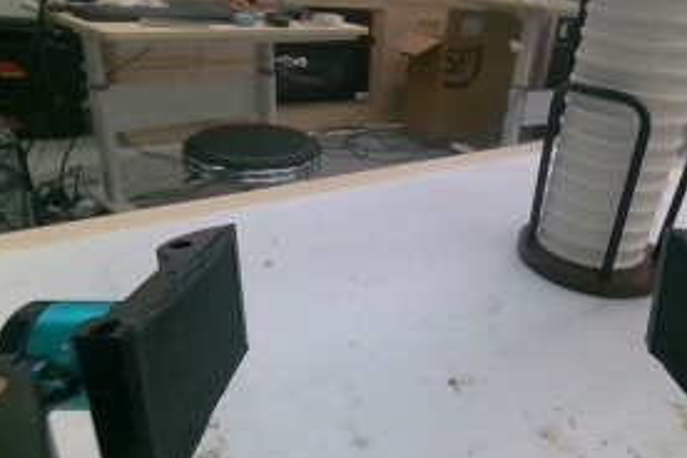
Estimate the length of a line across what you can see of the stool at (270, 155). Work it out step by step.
Real size: about 29.8 cm
Opposite edges: (182, 155), (319, 155)
Size in the image = 319 - 182 = 137 px
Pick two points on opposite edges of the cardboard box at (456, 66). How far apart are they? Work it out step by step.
Real size: about 60.6 cm
Opposite edges: (456, 8), (456, 138)
Size in the image = 138 - 8 = 130 px
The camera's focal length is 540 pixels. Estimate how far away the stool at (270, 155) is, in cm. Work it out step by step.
Distance from the camera = focal length * real size / size in the image = 540 * 29.8 / 137 = 117.5 cm
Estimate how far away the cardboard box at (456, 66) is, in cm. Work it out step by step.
Distance from the camera = focal length * real size / size in the image = 540 * 60.6 / 130 = 251.7 cm
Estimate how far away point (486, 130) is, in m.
2.803
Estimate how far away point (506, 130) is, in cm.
239.0
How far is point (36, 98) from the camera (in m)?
2.300
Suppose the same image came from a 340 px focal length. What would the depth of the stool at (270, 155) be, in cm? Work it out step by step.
Distance from the camera = focal length * real size / size in the image = 340 * 29.8 / 137 = 74.0 cm
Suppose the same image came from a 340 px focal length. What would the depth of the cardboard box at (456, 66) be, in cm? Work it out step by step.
Distance from the camera = focal length * real size / size in the image = 340 * 60.6 / 130 = 158.5 cm
